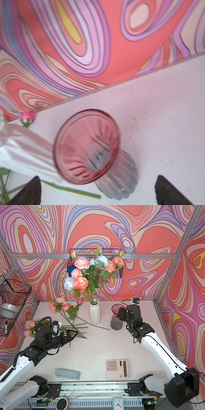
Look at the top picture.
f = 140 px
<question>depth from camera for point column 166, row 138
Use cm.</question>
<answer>About 36.0 centimeters.</answer>
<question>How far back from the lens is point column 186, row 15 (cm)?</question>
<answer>About 41.7 centimeters.</answer>
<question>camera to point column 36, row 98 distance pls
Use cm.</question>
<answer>About 57.4 centimeters.</answer>
